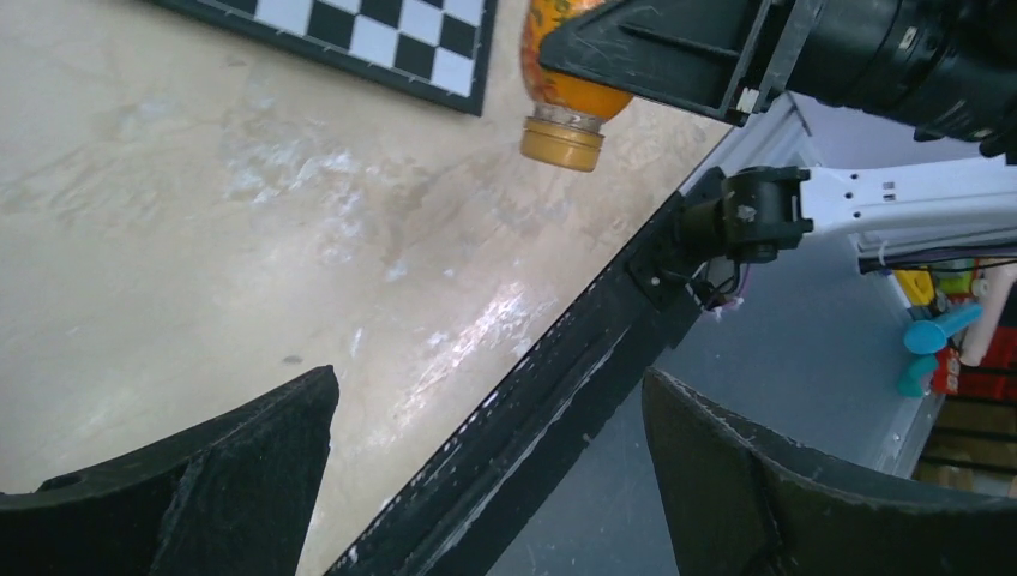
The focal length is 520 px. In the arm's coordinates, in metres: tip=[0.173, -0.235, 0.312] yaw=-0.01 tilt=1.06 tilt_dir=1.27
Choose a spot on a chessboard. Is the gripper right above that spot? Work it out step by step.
Chessboard: at (411, 45)
Spot straight below the gripper: (333, 369)
Offset right in the picture ≈ 0.045 m
Offset up in the picture ≈ 0.279 m
Picture right, in the arm's axes = (cos(yaw), sin(yaw)) = (cos(-0.01), sin(-0.01)) = (1.000, -0.010)
Picture up, in the arm's axes = (-sin(yaw), cos(yaw)) = (0.010, 1.000)
Move = offset right * picture right + offset up * picture up = 0.045 * (1.000, -0.010) + 0.279 * (0.010, 1.000) = (0.048, 0.279) m
New position = tip + move = (0.173, -0.235) + (0.048, 0.279) = (0.221, 0.044) m
Distance to move = sqrt(0.048^2 + 0.279^2) = 0.283 m
Lined up (within 0.02 m)? 0.283 >= 0.02, so no
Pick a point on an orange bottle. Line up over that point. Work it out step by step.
Orange bottle: at (577, 102)
Spot straight below the gripper: (333, 369)
Offset right in the picture ≈ 0.064 m
Offset up in the picture ≈ 0.123 m
Picture right, in the arm's axes = (cos(yaw), sin(yaw)) = (cos(-0.01), sin(-0.01)) = (1.000, -0.010)
Picture up, in the arm's axes = (-sin(yaw), cos(yaw)) = (0.010, 1.000)
Move = offset right * picture right + offset up * picture up = 0.064 * (1.000, -0.010) + 0.123 * (0.010, 1.000) = (0.065, 0.122) m
New position = tip + move = (0.173, -0.235) + (0.065, 0.122) = (0.238, -0.113) m
Distance to move = sqrt(0.065^2 + 0.122^2) = 0.138 m
Lined up before moving (within 0.02 m)? 0.138 >= 0.02, so no
